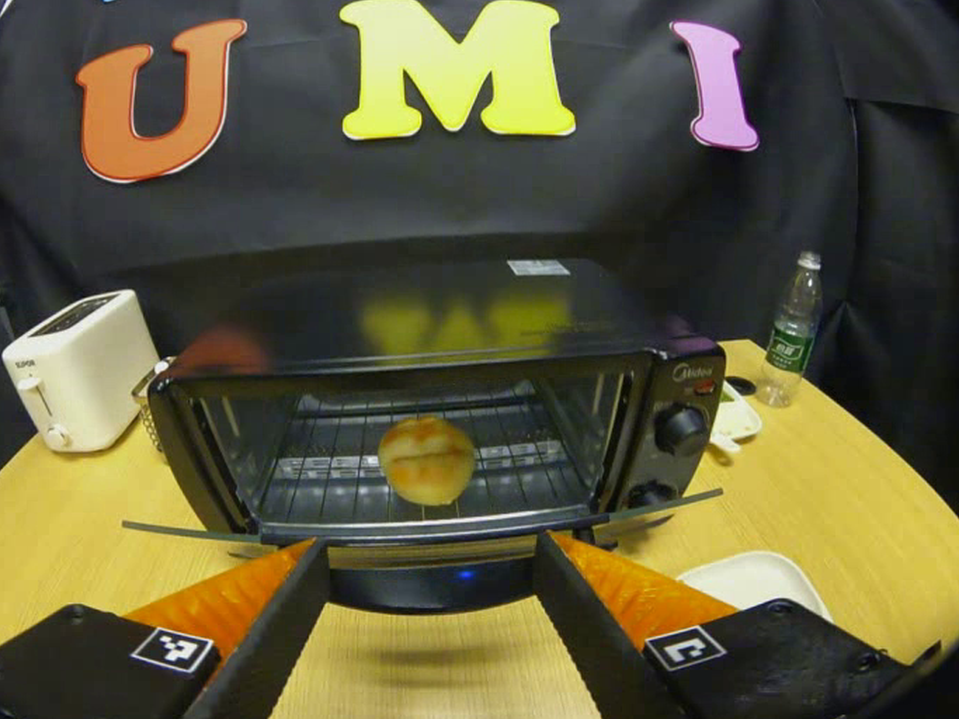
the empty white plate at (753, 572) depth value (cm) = 23.9
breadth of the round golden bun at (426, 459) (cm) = 6.7
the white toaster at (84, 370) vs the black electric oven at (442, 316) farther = white toaster
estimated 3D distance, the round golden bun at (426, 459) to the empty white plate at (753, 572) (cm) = 27.6
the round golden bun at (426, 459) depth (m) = 0.283
